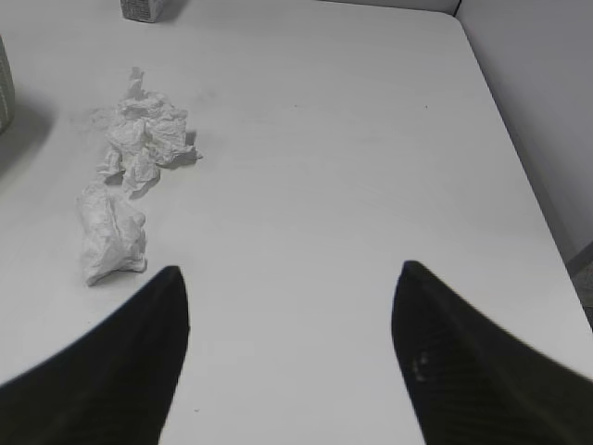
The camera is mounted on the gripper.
Please say if the waste paper at column 125, row 177 is on the left or right of the tool.
left
if the hand moves 0.38 metres straight ahead, does it still fall short of the waste paper at column 125, row 177
no
